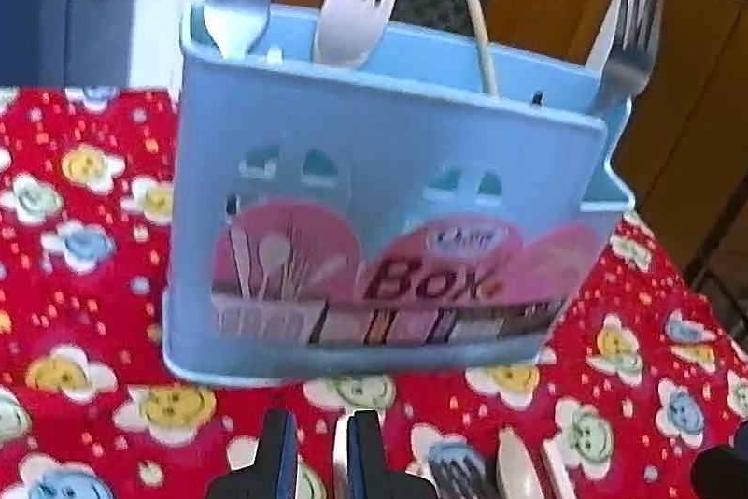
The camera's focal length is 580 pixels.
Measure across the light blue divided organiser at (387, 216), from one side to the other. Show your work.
Real span ≈ 14.5 cm
Opposite edges: (390, 371), (413, 26)
Apparent span = √((413 − 390)² + (371 − 26)²) = 346 px
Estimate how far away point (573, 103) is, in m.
0.246
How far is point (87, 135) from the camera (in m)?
0.349
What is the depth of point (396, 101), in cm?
16.3
